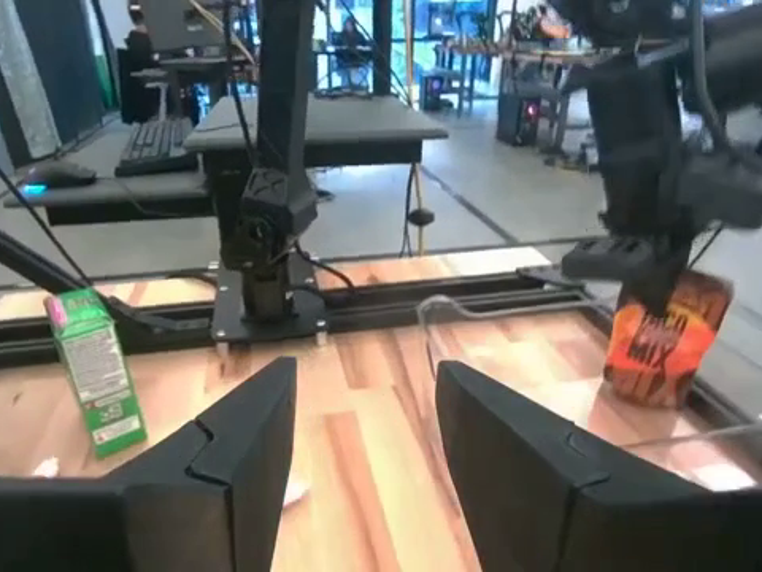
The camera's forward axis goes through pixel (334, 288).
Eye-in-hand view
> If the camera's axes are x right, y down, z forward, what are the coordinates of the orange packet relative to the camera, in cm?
(27.8, 4.9, 43.0)
